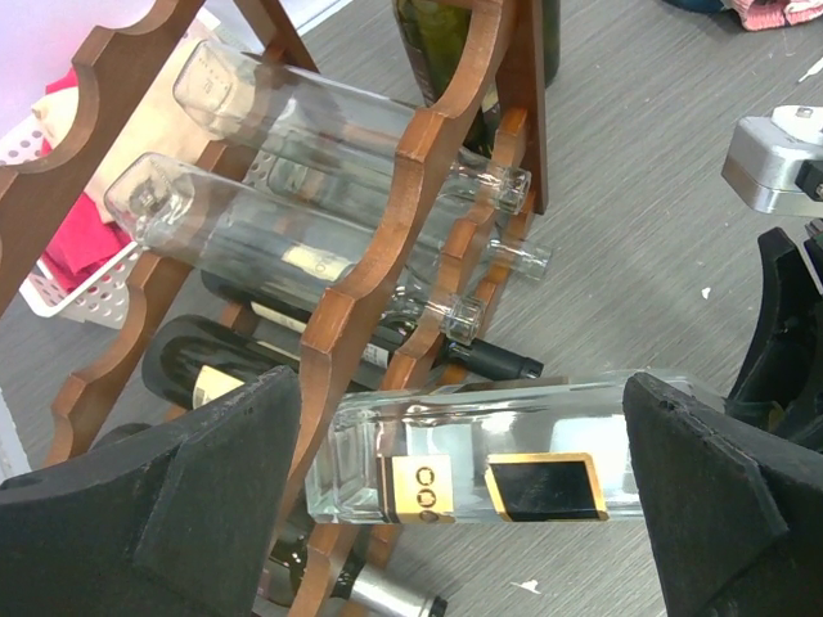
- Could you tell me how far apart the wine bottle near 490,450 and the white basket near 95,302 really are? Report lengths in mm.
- Roughly 423 mm.
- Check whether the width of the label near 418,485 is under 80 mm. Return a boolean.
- true
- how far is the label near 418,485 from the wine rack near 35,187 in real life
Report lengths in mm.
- Approximately 258 mm.
